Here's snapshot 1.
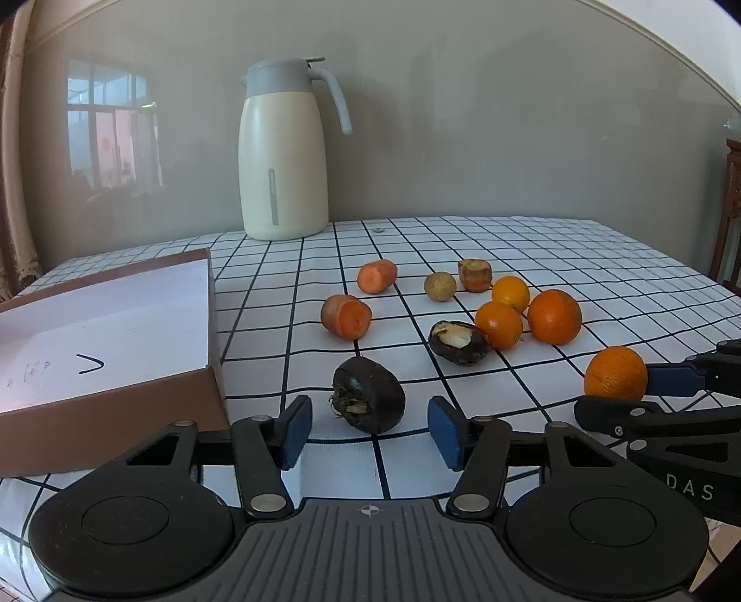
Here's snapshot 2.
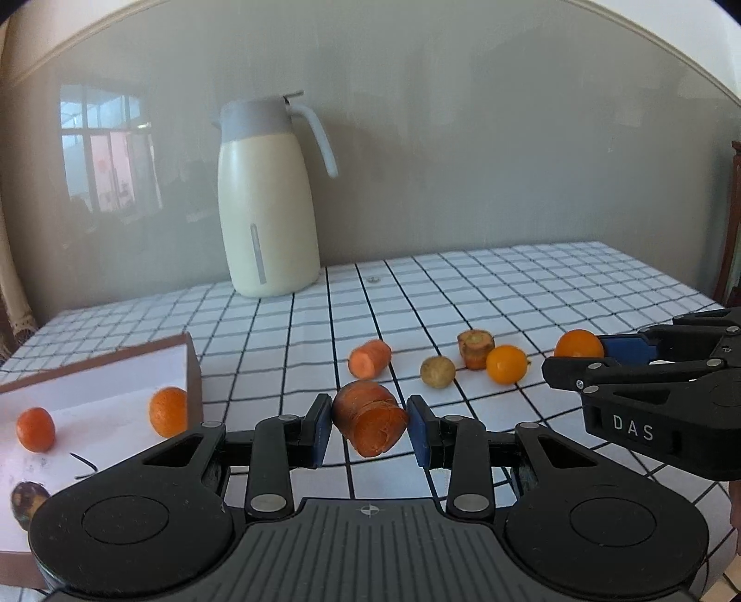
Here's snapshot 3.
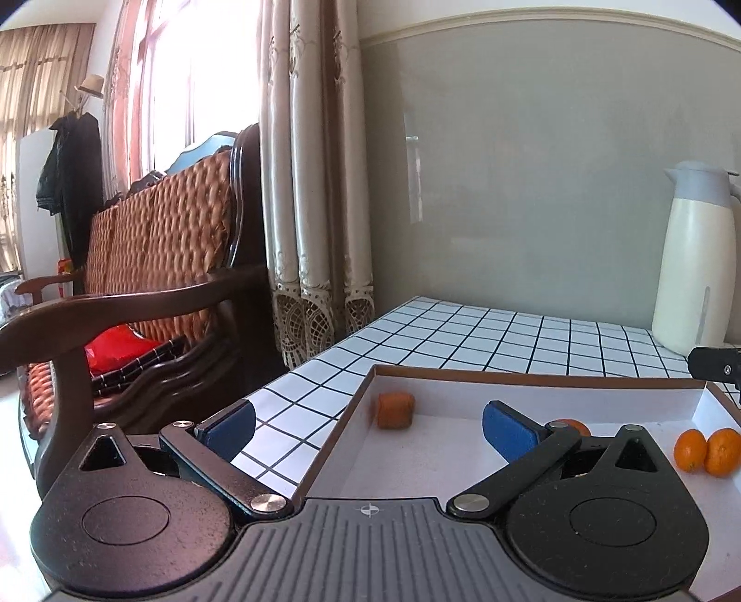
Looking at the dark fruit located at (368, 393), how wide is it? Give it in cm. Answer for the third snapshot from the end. 3.7cm or so.
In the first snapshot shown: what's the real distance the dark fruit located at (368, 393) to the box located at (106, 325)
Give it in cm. My estimate is 26.9cm.
